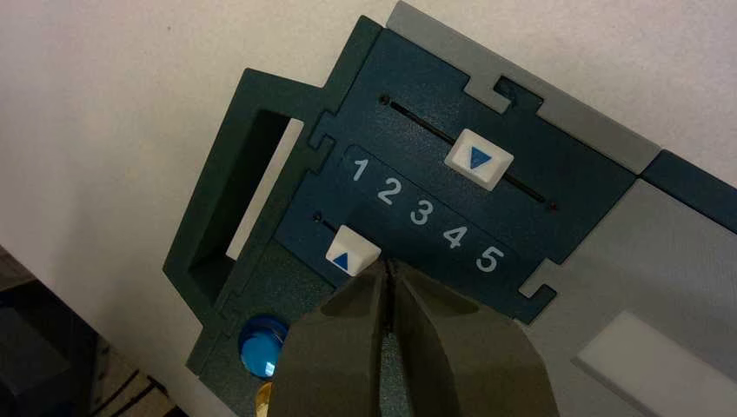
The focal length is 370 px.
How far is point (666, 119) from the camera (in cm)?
17.6
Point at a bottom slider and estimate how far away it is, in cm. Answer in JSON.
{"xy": [354, 250], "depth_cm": 14.2}
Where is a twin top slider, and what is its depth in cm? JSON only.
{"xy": [479, 158], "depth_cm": 11.4}
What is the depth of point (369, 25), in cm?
13.4
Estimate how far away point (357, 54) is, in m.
0.137
